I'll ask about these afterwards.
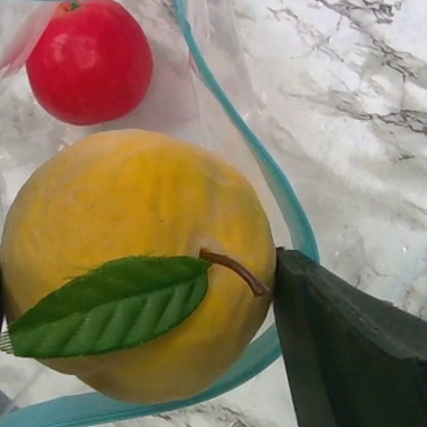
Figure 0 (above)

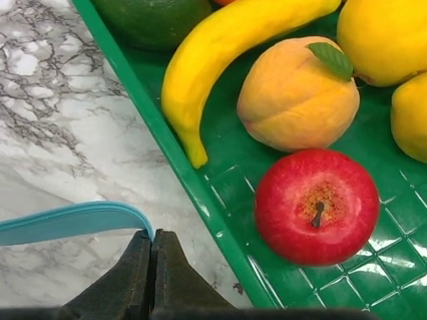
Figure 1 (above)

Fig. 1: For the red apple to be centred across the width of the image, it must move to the left.
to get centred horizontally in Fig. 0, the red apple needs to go right.
